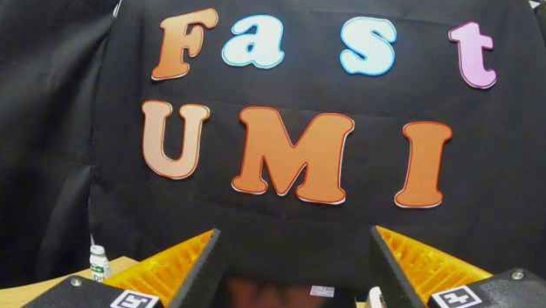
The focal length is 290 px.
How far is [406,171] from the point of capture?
0.74m

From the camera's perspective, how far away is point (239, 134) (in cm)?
86.7

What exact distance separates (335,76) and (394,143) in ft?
0.94

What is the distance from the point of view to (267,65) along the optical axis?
86.2cm

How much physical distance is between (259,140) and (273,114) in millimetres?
97

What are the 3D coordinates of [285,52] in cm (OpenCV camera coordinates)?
(3.6, -36.4, 85.1)

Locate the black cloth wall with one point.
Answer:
[5, 121]

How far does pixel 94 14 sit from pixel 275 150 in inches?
41.46

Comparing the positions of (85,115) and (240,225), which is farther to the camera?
(85,115)

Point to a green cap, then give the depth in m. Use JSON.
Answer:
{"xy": [100, 262], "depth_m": 0.522}

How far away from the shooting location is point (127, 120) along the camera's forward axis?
984mm

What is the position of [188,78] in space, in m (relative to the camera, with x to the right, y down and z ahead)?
(-0.299, -0.292, 0.932)

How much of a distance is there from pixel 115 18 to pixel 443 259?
1440 mm

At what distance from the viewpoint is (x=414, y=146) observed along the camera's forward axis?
742 millimetres

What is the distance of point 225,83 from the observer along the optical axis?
0.89m

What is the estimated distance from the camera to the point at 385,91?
2.526 feet

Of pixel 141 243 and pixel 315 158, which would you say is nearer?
pixel 315 158

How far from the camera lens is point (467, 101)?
70.6 cm

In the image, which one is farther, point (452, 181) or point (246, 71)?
point (246, 71)
